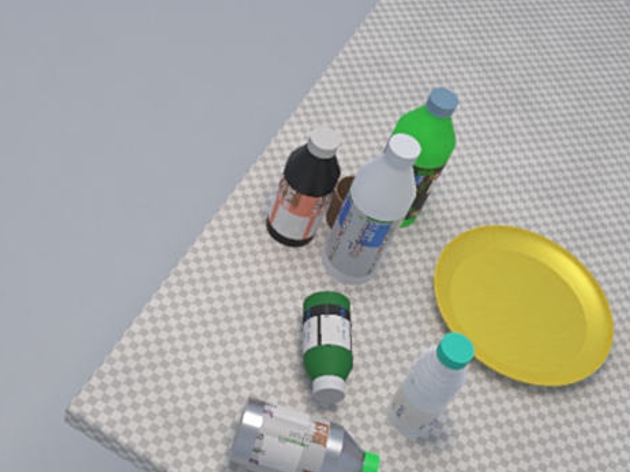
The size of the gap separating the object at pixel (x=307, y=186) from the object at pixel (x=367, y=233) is 1.5 cm.
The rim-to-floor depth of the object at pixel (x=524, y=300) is 1.4 cm.
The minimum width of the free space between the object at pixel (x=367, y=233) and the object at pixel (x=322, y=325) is 4.5 cm.
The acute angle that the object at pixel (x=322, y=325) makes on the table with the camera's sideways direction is 89 degrees.
